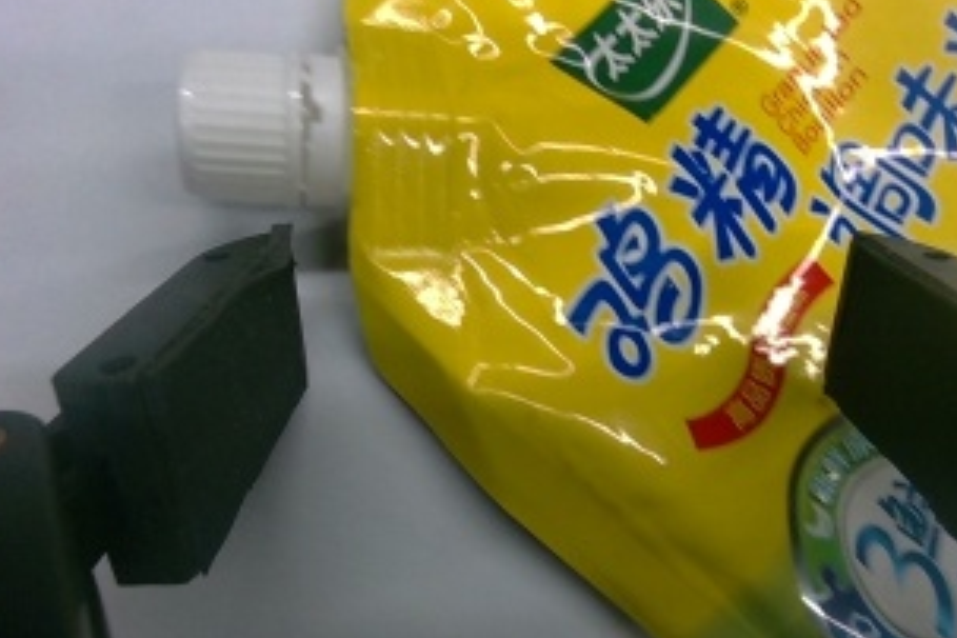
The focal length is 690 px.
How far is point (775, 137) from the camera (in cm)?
11.4
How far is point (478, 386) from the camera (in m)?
0.09
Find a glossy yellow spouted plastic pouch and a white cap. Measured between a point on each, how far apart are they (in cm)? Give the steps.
Glossy yellow spouted plastic pouch: at (661, 105), depth ≈ 11.1 cm
White cap: at (260, 99), depth ≈ 9.3 cm
Difference in the image plane ≈ 5.8 cm
Depth difference = 11.1 - 9.3 = 1.8 cm
Distance = √(difference in the image plane² + depth difference²) = √(5.8² + 1.8²) = 6.1 cm
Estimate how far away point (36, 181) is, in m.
0.10
